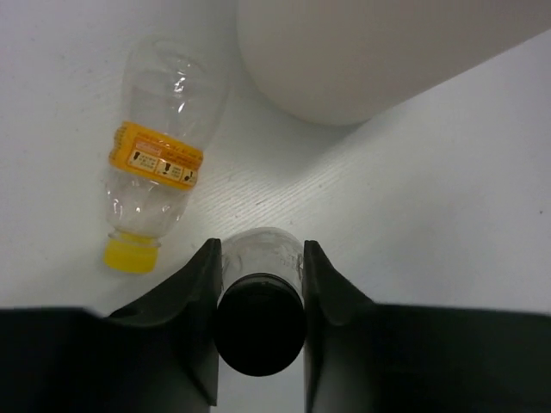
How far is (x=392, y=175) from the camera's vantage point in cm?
29.5

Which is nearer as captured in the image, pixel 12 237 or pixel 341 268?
pixel 12 237

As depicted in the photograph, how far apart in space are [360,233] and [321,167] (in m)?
0.065

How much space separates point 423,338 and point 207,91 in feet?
0.850

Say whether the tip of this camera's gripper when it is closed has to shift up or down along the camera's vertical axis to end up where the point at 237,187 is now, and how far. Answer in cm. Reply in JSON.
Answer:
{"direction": "up", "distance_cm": 3.5}

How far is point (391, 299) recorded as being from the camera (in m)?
0.287

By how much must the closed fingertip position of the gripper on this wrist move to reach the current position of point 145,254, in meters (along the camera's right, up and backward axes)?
(-0.078, -0.011, -0.063)

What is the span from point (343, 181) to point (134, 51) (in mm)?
191

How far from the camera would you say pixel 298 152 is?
27.5cm

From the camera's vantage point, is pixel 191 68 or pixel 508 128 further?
pixel 508 128

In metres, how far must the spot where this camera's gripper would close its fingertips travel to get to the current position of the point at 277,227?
0.116

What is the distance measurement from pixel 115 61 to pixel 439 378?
28.1cm

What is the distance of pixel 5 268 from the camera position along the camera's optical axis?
0.218 meters

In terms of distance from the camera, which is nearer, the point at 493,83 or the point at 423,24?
the point at 423,24

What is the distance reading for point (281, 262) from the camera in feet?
0.405

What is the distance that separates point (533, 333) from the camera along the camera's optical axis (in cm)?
3.2

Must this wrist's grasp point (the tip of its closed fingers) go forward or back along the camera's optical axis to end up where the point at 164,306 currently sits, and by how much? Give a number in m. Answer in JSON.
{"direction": "back", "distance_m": 0.072}

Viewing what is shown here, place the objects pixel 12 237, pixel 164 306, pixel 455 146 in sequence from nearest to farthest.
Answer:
pixel 164 306 → pixel 12 237 → pixel 455 146

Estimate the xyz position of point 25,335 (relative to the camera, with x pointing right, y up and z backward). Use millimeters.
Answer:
(-25, -12, -32)

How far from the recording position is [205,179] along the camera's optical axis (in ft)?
0.835

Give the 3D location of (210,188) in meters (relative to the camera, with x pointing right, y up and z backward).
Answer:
(-0.051, 0.017, -0.255)

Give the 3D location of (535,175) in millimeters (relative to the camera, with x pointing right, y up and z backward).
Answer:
(262, 37, -337)

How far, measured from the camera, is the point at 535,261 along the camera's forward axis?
1.080 feet

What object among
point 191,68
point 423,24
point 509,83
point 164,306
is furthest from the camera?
point 509,83

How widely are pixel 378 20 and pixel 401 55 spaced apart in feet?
0.075

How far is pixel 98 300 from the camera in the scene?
23.1 cm
